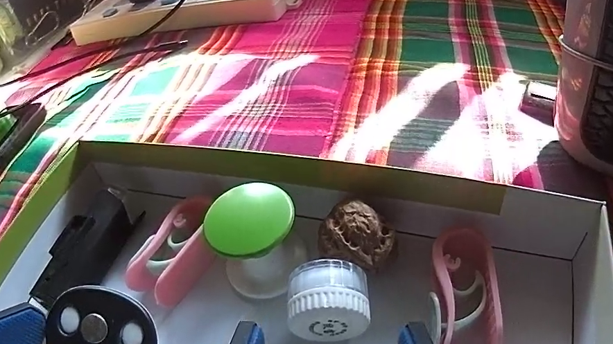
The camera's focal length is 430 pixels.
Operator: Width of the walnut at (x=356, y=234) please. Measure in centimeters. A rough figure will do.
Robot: 3 cm
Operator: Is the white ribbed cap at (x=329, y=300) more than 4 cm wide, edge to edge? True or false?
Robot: False
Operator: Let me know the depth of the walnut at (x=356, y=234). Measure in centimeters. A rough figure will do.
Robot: 14 cm
